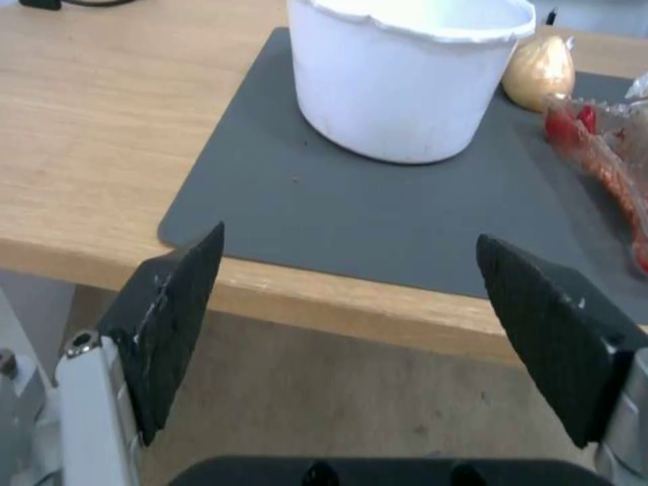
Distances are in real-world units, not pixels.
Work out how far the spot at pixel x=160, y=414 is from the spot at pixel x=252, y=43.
I get 18 in.
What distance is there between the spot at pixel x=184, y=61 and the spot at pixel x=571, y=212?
Straight line: 17 in.
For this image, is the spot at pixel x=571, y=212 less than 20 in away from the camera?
yes
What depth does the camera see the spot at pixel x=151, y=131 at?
About 12 in.
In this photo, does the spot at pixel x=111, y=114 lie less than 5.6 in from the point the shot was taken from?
no
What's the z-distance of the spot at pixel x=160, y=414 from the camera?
It's roughly 3 in from the lens.
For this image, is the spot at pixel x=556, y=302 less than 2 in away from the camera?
no
